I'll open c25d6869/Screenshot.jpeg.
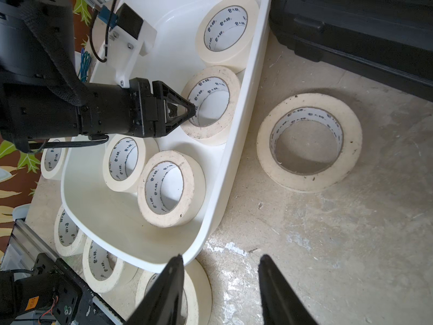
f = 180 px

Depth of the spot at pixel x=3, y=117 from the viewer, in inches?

6.1 inches

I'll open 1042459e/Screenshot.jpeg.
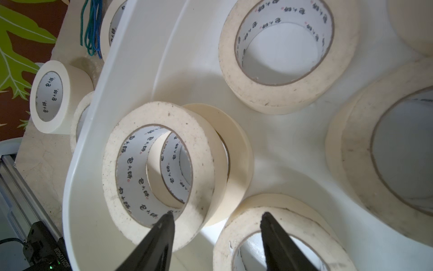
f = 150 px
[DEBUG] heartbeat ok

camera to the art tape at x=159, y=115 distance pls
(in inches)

5.0 inches

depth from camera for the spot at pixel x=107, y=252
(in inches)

5.8 inches

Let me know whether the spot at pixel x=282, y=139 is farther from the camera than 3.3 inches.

yes

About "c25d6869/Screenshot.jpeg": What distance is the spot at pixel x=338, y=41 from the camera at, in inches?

8.2 inches

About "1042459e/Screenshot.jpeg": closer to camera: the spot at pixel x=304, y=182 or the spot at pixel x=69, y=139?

the spot at pixel x=304, y=182

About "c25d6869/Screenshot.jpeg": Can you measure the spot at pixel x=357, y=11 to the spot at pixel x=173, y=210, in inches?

12.3 inches

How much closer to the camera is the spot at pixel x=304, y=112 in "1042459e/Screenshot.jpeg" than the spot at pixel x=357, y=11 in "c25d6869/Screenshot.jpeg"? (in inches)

1.1 inches

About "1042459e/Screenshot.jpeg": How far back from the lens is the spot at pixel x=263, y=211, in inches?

5.1 inches

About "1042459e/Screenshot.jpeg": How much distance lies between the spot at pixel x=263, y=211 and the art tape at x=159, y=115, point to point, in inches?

4.6 inches

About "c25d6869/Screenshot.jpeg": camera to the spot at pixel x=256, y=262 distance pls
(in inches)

9.9 inches

